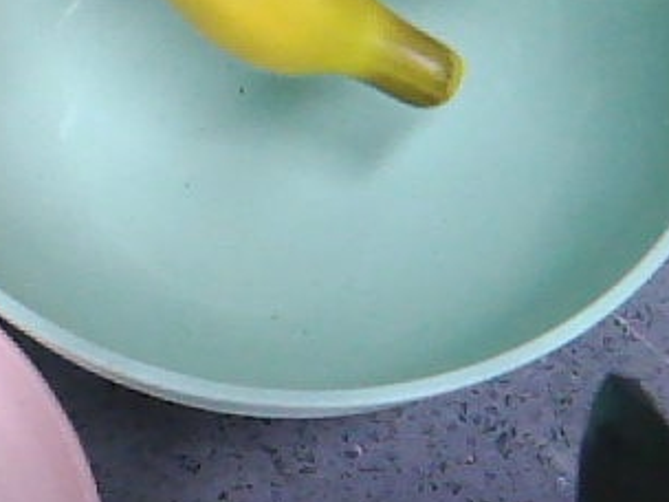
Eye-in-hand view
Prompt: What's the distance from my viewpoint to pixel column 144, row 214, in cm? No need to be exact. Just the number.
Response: 29

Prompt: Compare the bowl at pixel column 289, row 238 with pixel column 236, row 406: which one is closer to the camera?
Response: pixel column 236, row 406

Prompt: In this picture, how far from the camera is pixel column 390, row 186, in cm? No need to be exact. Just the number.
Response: 30

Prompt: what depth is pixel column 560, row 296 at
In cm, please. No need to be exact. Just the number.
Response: 23

